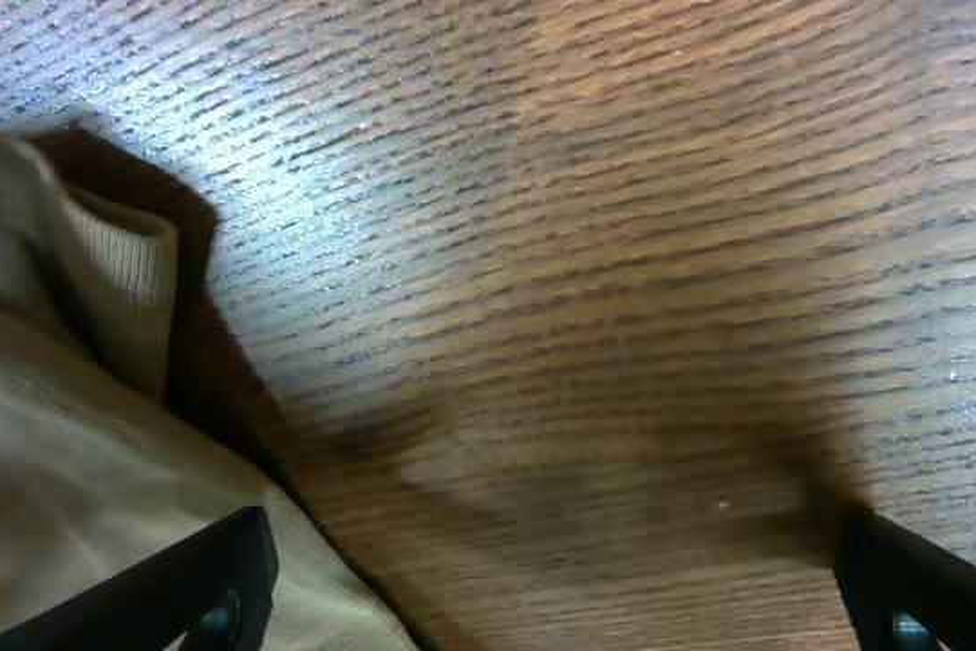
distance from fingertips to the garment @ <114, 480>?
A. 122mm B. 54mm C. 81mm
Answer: C. 81mm
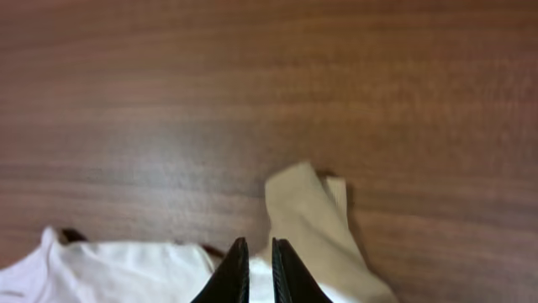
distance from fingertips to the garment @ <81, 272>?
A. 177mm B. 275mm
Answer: A. 177mm
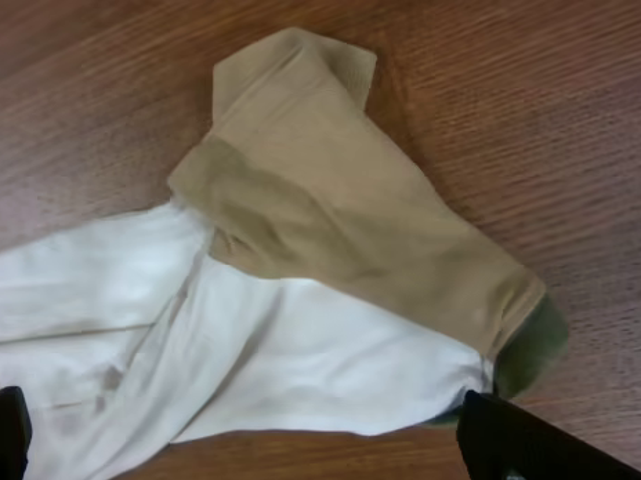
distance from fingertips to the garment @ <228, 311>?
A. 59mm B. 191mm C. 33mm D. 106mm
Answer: D. 106mm
